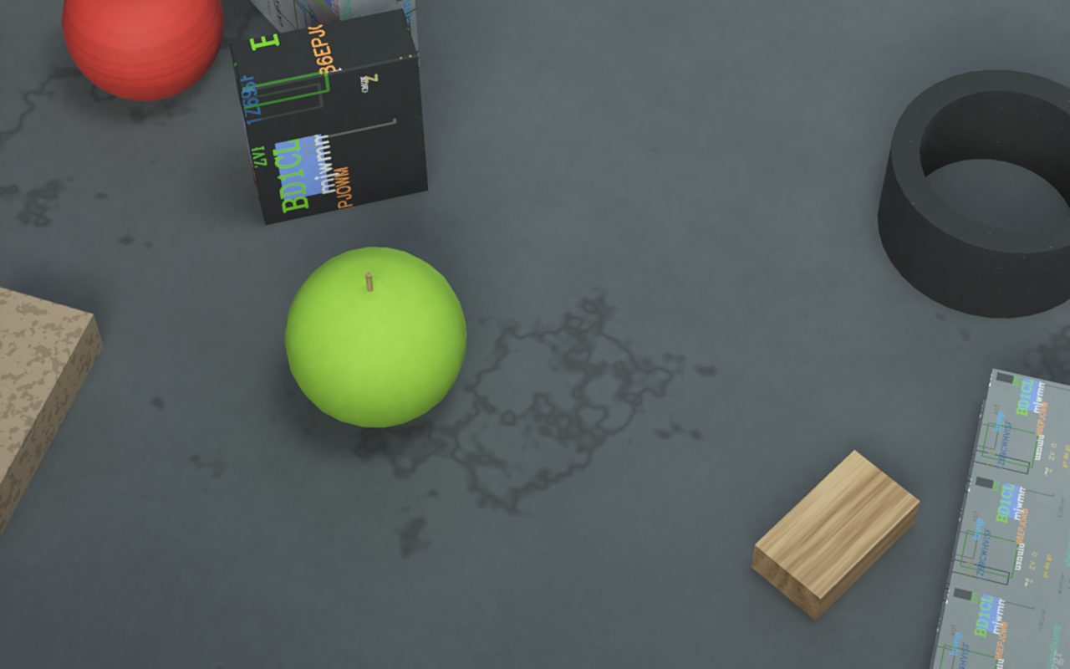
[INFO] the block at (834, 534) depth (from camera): 87.3 cm.
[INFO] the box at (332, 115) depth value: 93.4 cm.
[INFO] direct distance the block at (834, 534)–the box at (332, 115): 27.5 cm.
